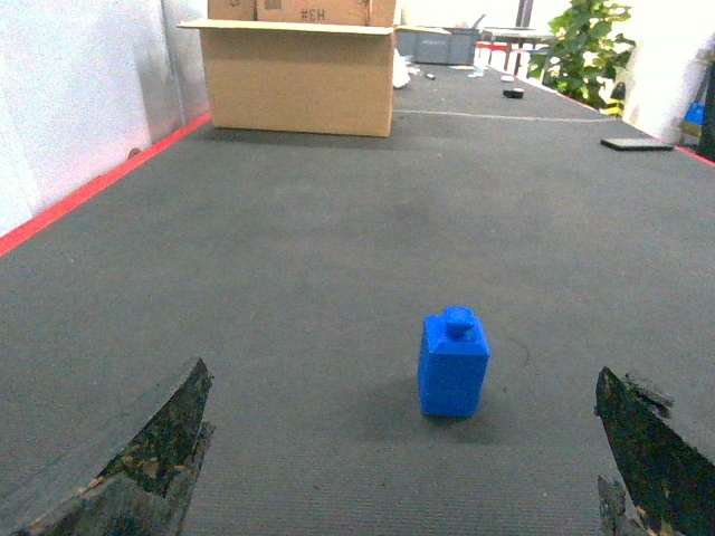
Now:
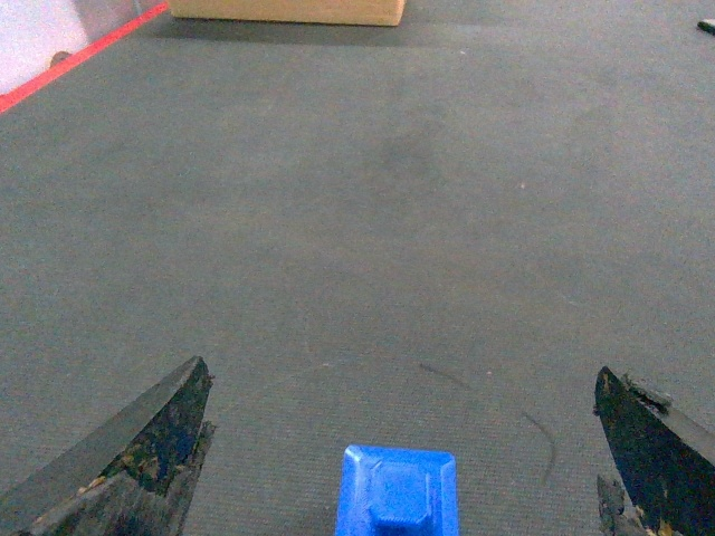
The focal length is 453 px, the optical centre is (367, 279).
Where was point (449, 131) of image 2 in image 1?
[438, 201]
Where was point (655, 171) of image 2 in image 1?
[577, 224]
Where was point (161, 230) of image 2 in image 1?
[256, 253]
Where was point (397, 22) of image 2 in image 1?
[387, 134]
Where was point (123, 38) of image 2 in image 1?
[179, 140]
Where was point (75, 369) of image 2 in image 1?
[228, 321]
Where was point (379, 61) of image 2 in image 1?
[379, 159]
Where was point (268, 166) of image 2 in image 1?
[318, 220]
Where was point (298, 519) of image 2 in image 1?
[389, 382]
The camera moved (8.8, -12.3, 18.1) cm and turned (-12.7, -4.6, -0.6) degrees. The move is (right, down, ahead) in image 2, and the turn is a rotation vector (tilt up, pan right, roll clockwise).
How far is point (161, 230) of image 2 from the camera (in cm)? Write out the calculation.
Same point in image 1: (256, 253)
Lens distortion: small
Without the rotation = (256, 253) rotated by (12.7, 4.6, 0.6) degrees = (291, 149)
Parallax in x = 291 - 161 = 130 px
Pixels from centre = 291 - 367 = -76 px
Depth = (focal length * move right - pixels from centre * move ahead) / parallax = (453 * 8.8 - (-76) * 18.1) / 130 = (3986.4 - (-1375.6)) / 130 = 5362 / 130 = 41.2 cm
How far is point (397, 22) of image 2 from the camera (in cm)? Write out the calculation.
Same point in image 1: (387, 134)
Lens distortion: small
Without the rotation = (387, 134) rotated by (12.7, 4.6, 0.6) degrees = (430, 11)
Parallax in x = 430 - 397 = 33 px
Pixels from centre = 430 - 367 = 63 px
Depth = (focal length * move right - pixels from centre * move ahead) / parallax = (453 * 8.8 - 63 * 18.1) / 33 = (3986.4 - 1140.3) / 33 = 2846.1 / 33 = 86.2 cm
